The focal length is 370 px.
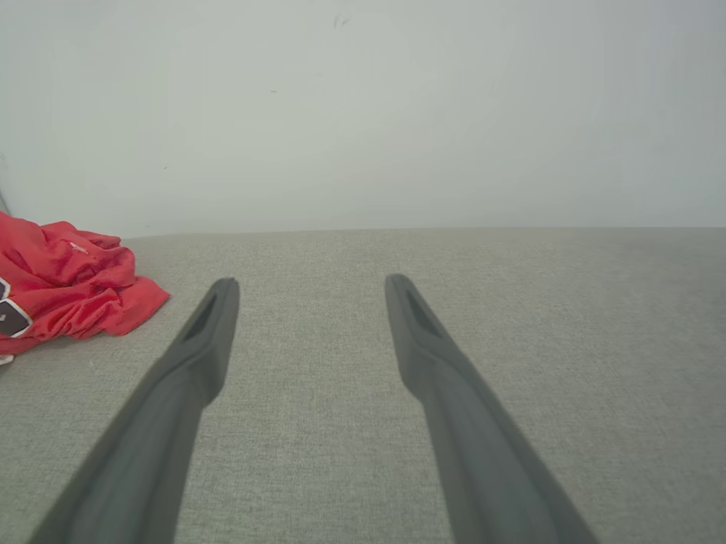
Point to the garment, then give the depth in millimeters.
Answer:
(14,290), 264 millimeters

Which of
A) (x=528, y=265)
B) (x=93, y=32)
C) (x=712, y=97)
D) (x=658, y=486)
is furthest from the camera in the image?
(x=712, y=97)

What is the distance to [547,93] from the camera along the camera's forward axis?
1.934ft

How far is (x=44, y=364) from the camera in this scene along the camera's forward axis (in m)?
0.264

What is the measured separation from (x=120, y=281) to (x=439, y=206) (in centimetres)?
52.3

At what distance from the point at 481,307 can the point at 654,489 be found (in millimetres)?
161

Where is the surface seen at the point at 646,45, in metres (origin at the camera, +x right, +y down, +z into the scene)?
(0.429, -0.343, 0.561)

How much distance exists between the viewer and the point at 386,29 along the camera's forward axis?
0.531m

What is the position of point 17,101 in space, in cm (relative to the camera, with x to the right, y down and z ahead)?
(-58.4, -28.9, 54.3)

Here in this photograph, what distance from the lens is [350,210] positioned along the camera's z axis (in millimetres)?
672

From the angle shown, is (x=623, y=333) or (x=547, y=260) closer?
(x=623, y=333)

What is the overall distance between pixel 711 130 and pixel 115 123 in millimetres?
1003

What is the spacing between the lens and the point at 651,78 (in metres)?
0.585

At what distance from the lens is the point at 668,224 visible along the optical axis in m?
0.714

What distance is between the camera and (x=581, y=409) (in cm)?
24.5

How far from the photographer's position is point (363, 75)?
56.1 centimetres

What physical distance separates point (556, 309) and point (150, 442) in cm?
33.8

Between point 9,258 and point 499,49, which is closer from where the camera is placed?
point 9,258
